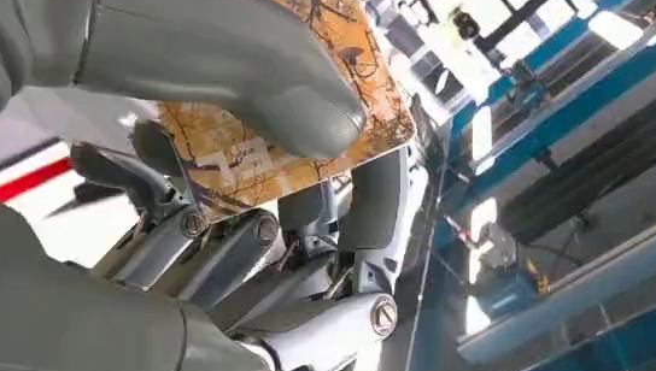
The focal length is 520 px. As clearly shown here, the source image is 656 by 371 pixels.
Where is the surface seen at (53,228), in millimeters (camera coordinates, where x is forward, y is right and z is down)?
(1333, -690, 109)

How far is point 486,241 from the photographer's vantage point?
2.128 meters

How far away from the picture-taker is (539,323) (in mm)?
2235

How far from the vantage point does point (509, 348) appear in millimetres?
2322

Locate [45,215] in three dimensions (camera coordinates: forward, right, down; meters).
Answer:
(1.333, -0.710, 0.075)

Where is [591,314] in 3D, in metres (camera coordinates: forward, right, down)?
(2.165, 1.128, 0.556)

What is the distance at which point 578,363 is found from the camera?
6.607 ft

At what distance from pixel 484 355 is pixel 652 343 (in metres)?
0.713

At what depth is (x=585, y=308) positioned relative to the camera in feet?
7.127

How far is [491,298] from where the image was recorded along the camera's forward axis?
83.58 inches

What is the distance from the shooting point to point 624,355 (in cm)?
195.5

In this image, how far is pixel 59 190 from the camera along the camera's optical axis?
1354 mm

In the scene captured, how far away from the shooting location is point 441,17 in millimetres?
3952
